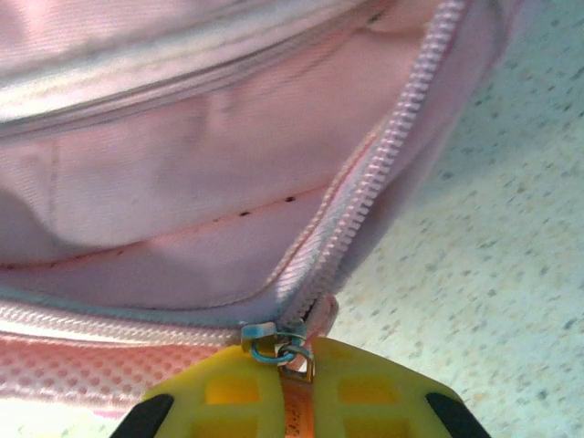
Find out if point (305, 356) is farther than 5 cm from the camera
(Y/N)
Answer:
Y
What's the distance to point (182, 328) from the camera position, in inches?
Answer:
3.9 in
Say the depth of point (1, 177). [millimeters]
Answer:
142 mm
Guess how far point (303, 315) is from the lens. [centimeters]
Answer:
10.1 cm
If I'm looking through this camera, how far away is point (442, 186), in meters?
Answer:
0.148 m
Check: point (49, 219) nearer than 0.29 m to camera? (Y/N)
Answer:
Y
